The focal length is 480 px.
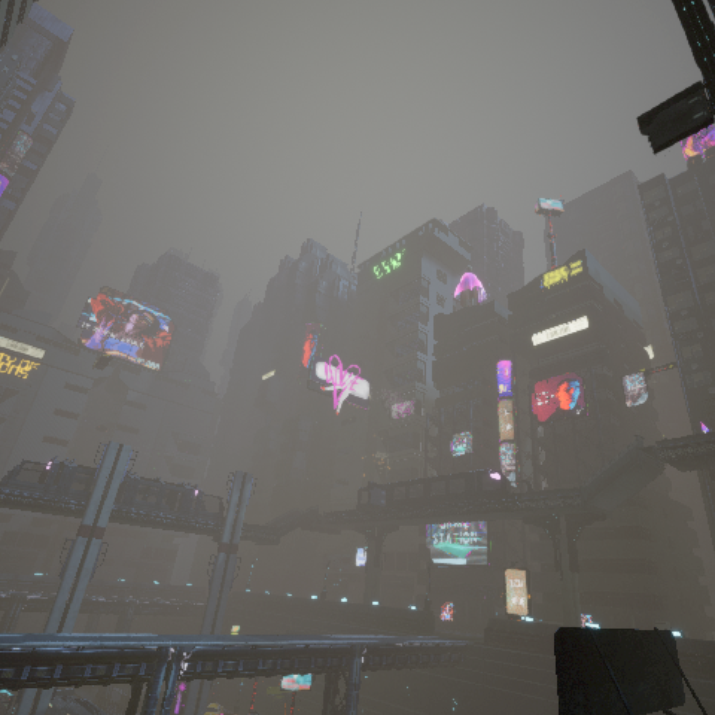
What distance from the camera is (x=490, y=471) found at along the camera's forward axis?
47403 mm

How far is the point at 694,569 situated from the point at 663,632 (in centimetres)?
4676

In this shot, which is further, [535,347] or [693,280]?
[535,347]

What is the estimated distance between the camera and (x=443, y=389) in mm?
72808

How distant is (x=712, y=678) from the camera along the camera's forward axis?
2874 centimetres

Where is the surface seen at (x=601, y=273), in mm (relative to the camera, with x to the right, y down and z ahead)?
(32766, -11285, 61206)

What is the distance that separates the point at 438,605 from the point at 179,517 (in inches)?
1278

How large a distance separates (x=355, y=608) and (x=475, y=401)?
3060 centimetres

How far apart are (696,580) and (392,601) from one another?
3932 cm

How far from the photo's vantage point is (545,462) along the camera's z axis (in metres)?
54.8

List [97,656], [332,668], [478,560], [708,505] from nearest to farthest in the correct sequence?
[97,656] → [332,668] → [708,505] → [478,560]

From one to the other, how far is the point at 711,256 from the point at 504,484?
107ft

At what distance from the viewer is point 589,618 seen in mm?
44651

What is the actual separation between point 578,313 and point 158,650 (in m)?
53.2

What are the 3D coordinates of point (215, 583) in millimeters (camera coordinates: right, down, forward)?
(-15028, 24296, 53078)

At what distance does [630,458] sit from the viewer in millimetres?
37676

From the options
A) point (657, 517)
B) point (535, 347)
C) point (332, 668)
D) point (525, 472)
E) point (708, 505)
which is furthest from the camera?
point (525, 472)

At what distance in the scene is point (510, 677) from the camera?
38.5m

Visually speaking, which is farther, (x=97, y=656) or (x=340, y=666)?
(x=340, y=666)

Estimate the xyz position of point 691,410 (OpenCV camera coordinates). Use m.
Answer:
(31.84, 4.99, 42.94)

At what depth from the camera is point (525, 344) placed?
61900mm

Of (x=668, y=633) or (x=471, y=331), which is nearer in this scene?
(x=668, y=633)

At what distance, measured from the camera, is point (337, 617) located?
188 ft
